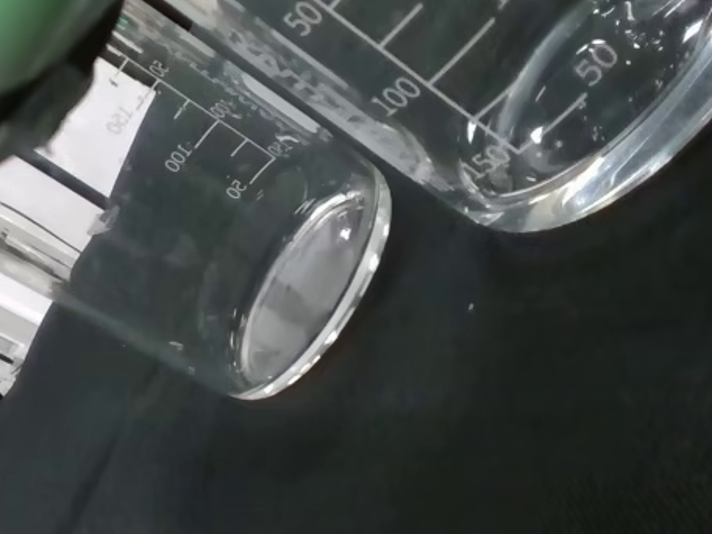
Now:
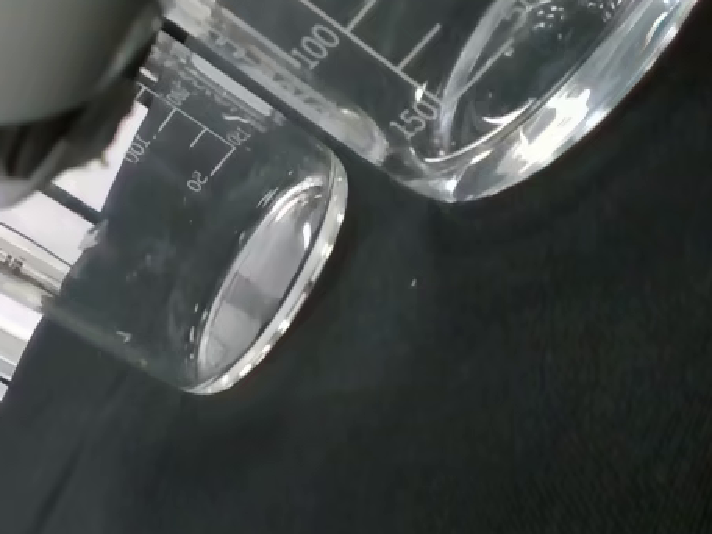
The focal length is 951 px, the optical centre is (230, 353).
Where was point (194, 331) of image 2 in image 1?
[233, 337]
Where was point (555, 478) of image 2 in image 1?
[637, 513]
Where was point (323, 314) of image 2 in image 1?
[376, 329]
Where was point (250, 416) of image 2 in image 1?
[303, 425]
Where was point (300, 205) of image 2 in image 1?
[339, 216]
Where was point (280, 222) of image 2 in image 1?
[319, 232]
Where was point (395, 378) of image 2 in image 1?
[460, 401]
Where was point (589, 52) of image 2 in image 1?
[660, 99]
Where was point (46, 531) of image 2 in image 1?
[82, 523]
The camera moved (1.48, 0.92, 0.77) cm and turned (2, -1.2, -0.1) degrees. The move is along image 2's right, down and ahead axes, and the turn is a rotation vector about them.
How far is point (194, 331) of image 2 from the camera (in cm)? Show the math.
Same point in image 1: (233, 337)
Lens distortion: small
With the camera's turn undone = (233, 337) rotated by (-2, 1.2, 0.1) degrees = (253, 370)
Disparity in x = 253 - 194 = 59 px
Pixels from centre = 253 - 230 = 23 px
Depth = (focal length * move right - pixels from centre * move ahead) / disparity = (951 * 1.48 - 23 * 0.77) / 59 = (1407.48 - 17.71) / 59 = 1389.77 / 59 = 23.6 cm
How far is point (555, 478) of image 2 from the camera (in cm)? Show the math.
Same point in image 1: (637, 513)
Lens distortion: small
With the camera's turn undone = (637, 513) rotated by (-2, 1.2, 0.1) degrees = (663, 550)
Disparity in x = 663 - 555 = 108 px
Pixels from centre = 663 - 230 = 433 px
Depth = (focal length * move right - pixels from centre * move ahead) / disparity = (951 * 1.48 - 433 * 0.77) / 108 = (1407.48 - 333.41) / 108 = 1074.07 / 108 = 9.9 cm
